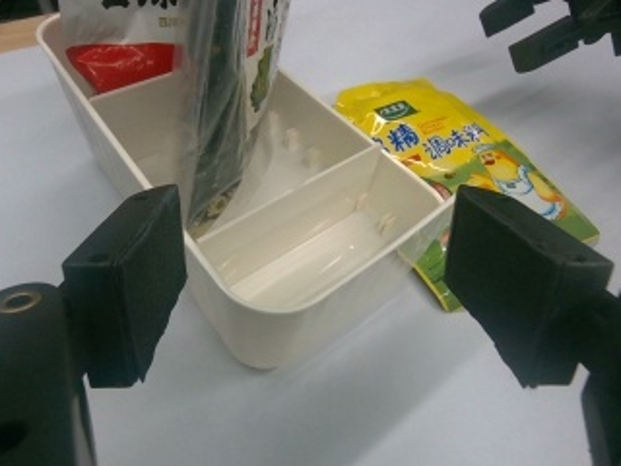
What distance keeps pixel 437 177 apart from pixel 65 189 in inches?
10.25

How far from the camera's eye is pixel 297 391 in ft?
0.71

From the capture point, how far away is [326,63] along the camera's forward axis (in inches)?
16.23

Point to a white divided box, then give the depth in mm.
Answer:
[297, 311], 148 mm

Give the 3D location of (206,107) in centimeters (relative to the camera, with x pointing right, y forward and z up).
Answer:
(-3.9, 15.4, 4.6)

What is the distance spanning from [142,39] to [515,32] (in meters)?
0.44

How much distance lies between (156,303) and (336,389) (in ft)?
0.51

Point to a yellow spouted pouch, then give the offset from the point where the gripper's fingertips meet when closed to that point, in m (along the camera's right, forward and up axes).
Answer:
[453,146], offset (0.109, 0.220, 0.062)

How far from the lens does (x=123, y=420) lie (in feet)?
0.64

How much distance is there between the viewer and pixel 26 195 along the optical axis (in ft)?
0.89

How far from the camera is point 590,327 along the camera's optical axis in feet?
0.25

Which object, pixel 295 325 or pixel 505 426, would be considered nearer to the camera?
pixel 295 325

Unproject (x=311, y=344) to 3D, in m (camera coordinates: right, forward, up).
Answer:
(0.000, 0.220, -0.058)

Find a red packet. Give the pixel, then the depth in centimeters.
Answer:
[123,63], 24.9 centimeters

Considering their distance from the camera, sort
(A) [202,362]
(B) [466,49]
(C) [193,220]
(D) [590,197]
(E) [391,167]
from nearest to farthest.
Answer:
(C) [193,220] → (A) [202,362] → (E) [391,167] → (D) [590,197] → (B) [466,49]

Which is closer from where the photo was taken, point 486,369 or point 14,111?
point 486,369

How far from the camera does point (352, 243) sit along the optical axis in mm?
275

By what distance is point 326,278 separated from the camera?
25.6cm

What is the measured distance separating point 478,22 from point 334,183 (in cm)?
39.9

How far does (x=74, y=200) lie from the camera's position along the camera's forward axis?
27.2 cm
